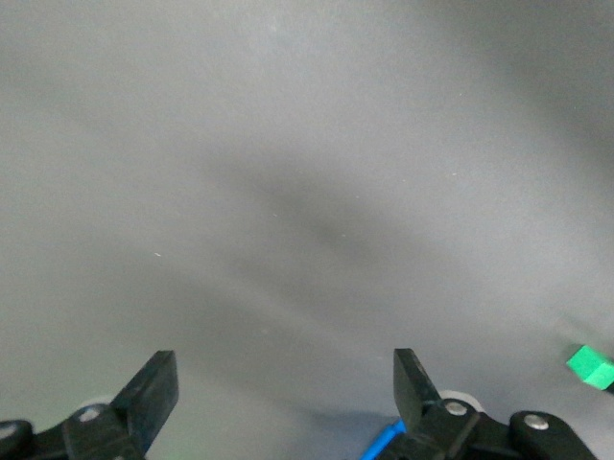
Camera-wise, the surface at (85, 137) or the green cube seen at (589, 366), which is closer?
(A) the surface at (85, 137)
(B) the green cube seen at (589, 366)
A

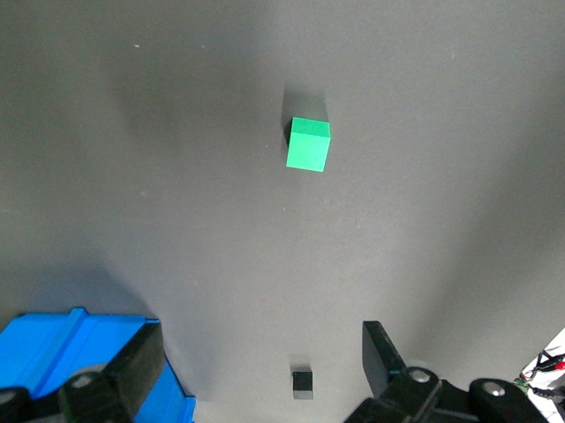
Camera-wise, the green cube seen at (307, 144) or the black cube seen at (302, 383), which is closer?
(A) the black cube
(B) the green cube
B

